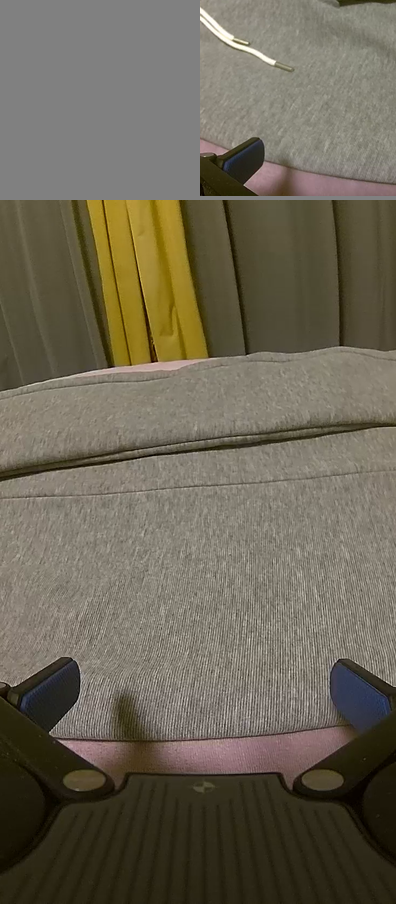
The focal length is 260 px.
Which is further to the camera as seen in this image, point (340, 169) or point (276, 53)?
point (276, 53)

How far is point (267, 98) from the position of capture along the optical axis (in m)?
0.226

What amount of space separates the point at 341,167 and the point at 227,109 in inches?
4.41

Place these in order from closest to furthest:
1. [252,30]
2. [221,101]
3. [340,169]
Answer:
[340,169] → [221,101] → [252,30]

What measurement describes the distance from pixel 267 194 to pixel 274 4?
0.222m

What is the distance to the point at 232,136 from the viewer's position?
207 mm

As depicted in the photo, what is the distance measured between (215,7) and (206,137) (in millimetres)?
199

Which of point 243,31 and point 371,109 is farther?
point 243,31

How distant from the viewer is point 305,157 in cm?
18.9

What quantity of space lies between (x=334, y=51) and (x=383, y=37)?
0.053 metres

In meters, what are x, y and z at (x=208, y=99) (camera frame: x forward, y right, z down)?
(0.236, -0.086, 0.002)

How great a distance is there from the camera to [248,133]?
8.16 inches

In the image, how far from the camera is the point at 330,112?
0.208 metres

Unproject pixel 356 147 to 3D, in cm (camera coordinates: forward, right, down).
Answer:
(18.8, 4.4, 3.8)

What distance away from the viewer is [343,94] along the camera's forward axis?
0.217 m

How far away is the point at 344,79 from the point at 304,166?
0.288 ft

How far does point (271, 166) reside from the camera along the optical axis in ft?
0.621

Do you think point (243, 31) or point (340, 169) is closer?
point (340, 169)

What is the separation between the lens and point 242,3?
317mm

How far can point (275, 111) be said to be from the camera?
0.216 meters

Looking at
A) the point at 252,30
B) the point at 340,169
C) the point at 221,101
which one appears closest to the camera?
the point at 340,169

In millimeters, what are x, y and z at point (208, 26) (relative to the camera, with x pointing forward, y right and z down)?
(307, -118, -89)

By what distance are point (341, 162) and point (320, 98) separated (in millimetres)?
60
